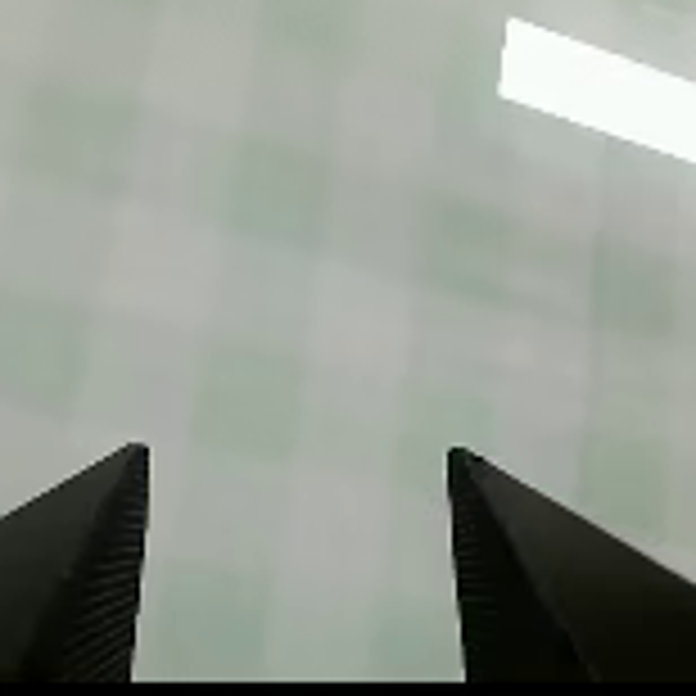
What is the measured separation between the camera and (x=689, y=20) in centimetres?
50.0

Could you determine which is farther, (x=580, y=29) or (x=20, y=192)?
(x=580, y=29)

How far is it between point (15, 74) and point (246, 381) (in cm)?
14.0

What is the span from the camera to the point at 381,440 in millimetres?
406

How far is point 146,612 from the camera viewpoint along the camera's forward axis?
364mm

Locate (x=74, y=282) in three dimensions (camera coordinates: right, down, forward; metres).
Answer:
(-0.096, -0.023, 0.379)

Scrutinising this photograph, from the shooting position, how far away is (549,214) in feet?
1.480

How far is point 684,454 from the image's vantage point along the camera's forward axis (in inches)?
17.65

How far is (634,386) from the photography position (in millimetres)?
447

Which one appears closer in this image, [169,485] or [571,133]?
[169,485]

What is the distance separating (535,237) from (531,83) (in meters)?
0.070

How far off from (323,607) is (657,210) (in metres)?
0.224

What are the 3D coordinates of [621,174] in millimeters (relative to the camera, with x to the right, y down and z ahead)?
(117, -75, 468)

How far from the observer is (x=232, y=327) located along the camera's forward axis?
396 millimetres

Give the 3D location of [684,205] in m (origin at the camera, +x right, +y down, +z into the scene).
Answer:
(0.146, -0.062, 0.475)

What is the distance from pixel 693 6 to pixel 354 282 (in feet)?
0.737

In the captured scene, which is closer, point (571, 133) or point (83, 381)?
point (83, 381)

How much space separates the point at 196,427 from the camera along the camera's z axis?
383mm

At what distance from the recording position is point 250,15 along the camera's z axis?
42.6 centimetres

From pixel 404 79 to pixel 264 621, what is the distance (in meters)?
0.221

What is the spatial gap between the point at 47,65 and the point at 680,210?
27.0 centimetres
